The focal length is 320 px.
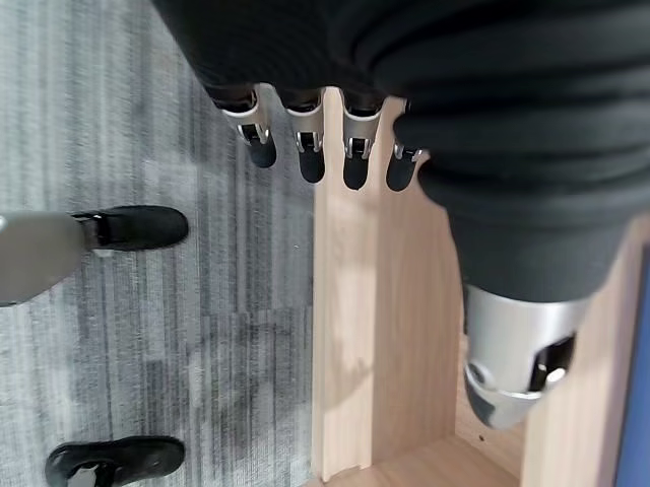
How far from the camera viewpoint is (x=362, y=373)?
0.626 meters

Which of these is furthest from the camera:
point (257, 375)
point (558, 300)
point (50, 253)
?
point (257, 375)

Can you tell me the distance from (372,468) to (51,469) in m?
0.527

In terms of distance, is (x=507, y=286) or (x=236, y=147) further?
(x=236, y=147)

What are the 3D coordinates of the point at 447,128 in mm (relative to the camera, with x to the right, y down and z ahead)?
(20, -23, 57)

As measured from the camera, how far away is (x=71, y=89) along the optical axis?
0.453m

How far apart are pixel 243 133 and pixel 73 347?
50.9 centimetres

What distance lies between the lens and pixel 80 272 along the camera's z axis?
472 millimetres

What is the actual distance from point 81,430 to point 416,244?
2.148 feet

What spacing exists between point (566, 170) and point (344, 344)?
58.5 centimetres

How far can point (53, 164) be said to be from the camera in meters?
0.449

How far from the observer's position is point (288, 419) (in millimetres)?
636

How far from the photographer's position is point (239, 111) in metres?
0.129

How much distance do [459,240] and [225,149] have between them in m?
0.555

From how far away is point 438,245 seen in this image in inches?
27.09

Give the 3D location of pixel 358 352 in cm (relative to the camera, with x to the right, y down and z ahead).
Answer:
(4.8, 18.0, 62.1)

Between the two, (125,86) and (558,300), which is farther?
(125,86)

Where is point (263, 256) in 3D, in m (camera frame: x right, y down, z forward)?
(-0.131, -0.009, 0.593)

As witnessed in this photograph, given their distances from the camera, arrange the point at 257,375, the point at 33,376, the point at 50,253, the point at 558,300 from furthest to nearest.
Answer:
the point at 257,375 > the point at 33,376 > the point at 50,253 > the point at 558,300

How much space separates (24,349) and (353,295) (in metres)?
0.506

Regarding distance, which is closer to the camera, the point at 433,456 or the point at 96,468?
the point at 96,468

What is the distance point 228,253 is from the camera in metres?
0.564

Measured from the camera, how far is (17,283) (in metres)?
0.279
